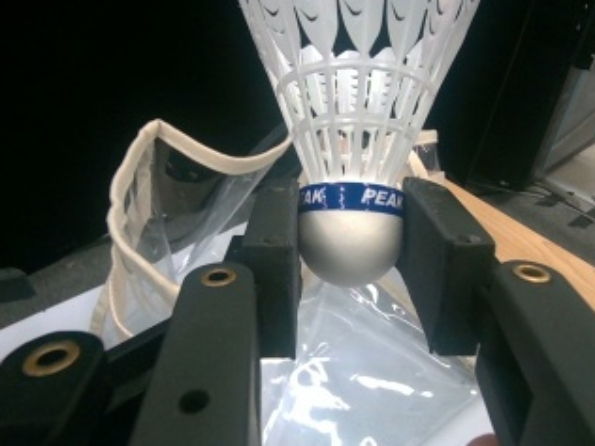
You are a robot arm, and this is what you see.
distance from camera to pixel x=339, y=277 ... 10.1 cm
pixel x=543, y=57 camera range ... 118.2 cm
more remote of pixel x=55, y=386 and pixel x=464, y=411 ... pixel x=464, y=411
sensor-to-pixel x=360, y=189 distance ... 10.0 cm
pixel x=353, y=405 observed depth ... 30.3 cm
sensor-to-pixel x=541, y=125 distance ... 137.0 cm
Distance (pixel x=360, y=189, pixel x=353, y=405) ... 25.1 cm
